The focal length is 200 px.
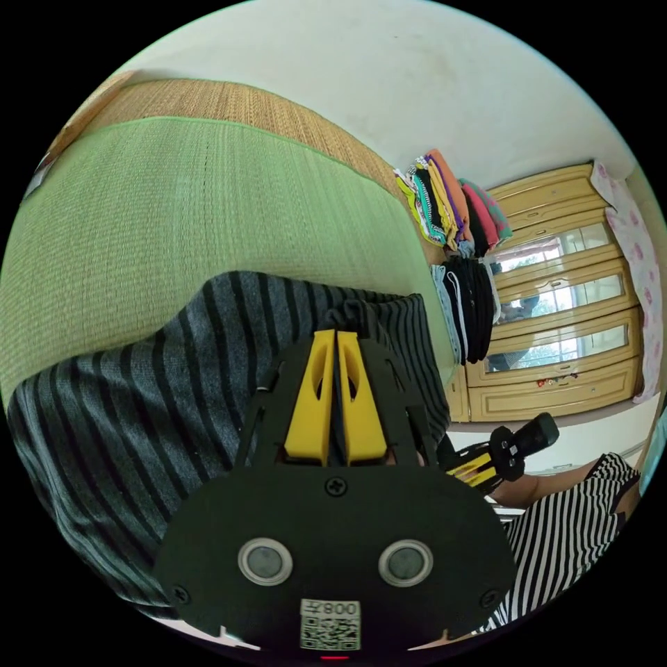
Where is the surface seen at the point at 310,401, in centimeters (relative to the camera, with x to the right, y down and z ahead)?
(-1.1, 2.5, 7.9)

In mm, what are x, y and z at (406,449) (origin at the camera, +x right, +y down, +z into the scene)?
(25, 39, 61)

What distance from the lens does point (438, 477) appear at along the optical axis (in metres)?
0.05

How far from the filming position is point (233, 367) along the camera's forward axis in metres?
0.15

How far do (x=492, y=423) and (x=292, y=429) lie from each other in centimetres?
209.5

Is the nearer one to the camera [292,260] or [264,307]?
[264,307]

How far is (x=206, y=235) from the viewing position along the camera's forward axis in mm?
174

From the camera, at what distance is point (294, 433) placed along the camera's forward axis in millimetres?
68

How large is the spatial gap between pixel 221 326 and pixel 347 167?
0.54 meters

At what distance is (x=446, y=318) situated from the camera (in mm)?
678

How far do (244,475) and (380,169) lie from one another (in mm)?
929

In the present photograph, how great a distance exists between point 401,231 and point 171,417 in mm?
688

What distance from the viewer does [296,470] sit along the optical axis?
50mm

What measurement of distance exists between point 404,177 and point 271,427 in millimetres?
1036

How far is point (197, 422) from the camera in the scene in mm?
134

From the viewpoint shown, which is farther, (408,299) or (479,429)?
(479,429)

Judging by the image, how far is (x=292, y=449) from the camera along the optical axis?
0.206ft

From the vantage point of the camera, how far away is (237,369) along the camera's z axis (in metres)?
0.16

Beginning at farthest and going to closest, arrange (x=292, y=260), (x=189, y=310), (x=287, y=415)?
(x=292, y=260), (x=189, y=310), (x=287, y=415)

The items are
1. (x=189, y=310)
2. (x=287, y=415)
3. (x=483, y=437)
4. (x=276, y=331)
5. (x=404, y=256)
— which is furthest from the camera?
(x=483, y=437)

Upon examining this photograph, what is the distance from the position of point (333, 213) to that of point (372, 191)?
0.27 meters

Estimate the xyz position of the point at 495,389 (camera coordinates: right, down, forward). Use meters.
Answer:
(1.340, 0.411, 1.307)

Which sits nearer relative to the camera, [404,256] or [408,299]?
[408,299]
